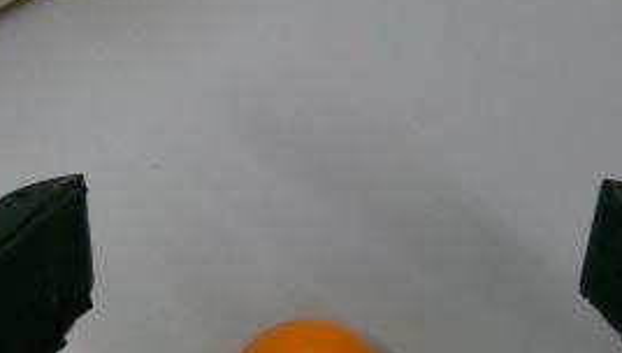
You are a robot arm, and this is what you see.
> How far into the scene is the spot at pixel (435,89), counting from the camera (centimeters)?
~20.5 centimeters
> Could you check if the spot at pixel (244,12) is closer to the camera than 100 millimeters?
no
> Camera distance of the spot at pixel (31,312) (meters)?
~0.061 meters
